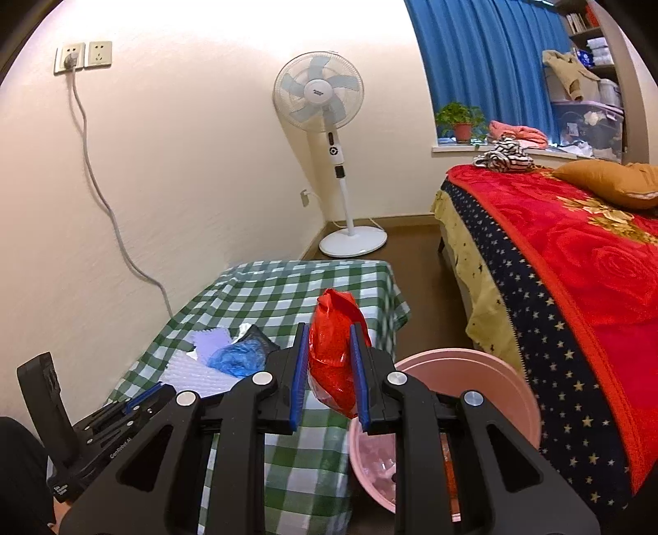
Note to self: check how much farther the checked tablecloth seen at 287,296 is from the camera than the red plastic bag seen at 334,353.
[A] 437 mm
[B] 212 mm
[A] 437 mm
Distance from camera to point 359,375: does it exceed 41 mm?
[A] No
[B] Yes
[B] Yes
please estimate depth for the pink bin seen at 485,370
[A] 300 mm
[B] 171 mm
[A] 300 mm
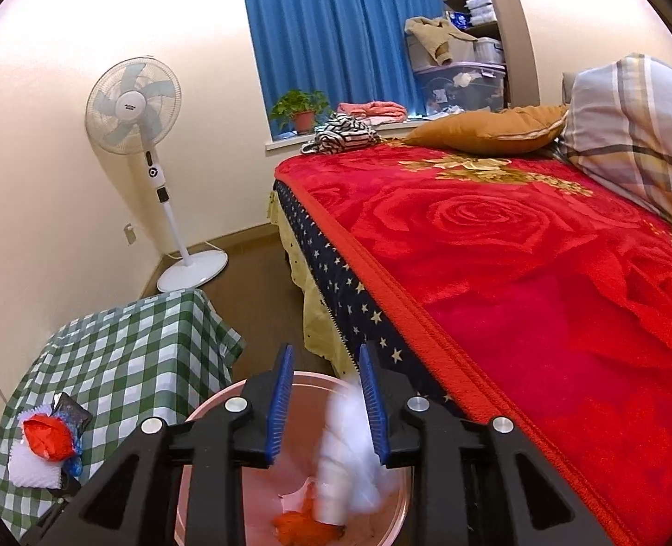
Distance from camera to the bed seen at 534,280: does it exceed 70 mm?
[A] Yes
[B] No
[A] Yes
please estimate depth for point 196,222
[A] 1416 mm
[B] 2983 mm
[A] 1416 mm
